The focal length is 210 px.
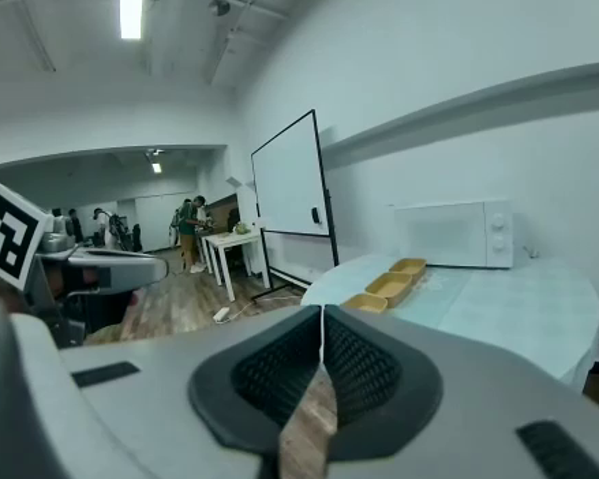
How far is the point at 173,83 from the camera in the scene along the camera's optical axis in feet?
7.372

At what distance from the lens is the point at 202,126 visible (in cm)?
255.7

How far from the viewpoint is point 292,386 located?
0.290 ft

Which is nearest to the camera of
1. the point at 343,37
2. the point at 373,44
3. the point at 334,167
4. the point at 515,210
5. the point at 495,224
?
the point at 495,224

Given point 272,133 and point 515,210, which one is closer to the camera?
point 515,210

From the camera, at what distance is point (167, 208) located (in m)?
5.424

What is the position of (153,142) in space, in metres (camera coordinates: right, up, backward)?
(-1.909, 1.158, -2.223)

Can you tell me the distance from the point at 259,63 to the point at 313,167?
1.821m

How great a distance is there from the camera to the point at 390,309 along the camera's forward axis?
56.2 cm

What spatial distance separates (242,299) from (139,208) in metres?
4.649

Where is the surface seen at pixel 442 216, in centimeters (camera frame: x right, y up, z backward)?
(53.4, 7.5, -65.9)

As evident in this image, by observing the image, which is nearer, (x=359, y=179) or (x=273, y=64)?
(x=359, y=179)

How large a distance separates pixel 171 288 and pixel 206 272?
83.9cm

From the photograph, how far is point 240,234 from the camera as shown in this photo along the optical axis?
2.913 metres

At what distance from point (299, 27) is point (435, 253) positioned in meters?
2.123

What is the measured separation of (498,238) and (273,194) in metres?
1.780

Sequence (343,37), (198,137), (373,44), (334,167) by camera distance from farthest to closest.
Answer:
(198,137) → (334,167) → (343,37) → (373,44)

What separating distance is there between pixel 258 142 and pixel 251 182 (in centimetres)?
60.4

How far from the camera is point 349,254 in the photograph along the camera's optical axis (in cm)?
169.5

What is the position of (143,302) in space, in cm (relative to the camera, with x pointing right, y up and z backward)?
(-237.4, -100.6, -282.9)

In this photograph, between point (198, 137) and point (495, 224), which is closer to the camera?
point (495, 224)

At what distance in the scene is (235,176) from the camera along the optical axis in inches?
115.65

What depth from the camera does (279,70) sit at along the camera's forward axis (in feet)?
5.544
